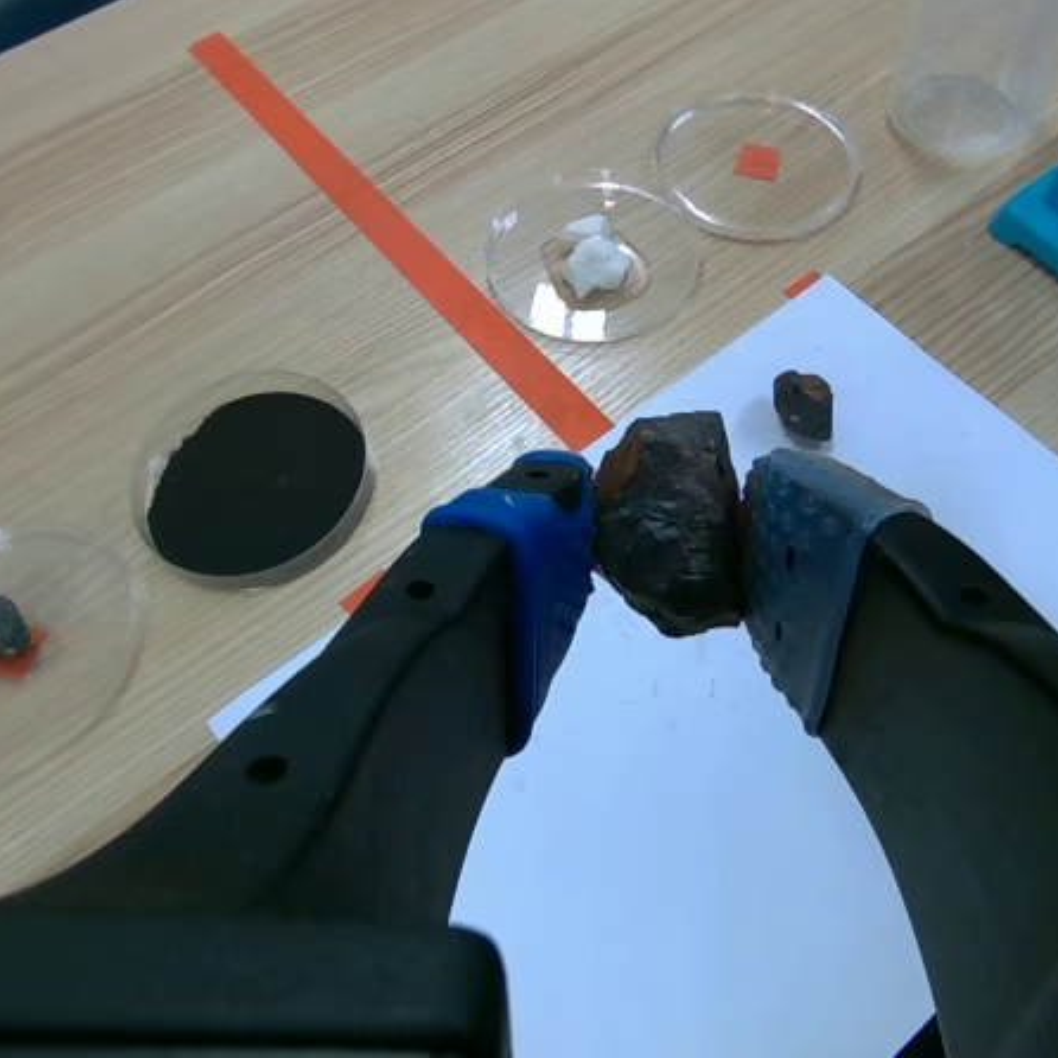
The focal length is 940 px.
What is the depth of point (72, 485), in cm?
35.7
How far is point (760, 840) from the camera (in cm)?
28.7
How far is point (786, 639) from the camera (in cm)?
13.1
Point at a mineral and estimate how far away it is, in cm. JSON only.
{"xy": [670, 511], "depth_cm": 13.9}
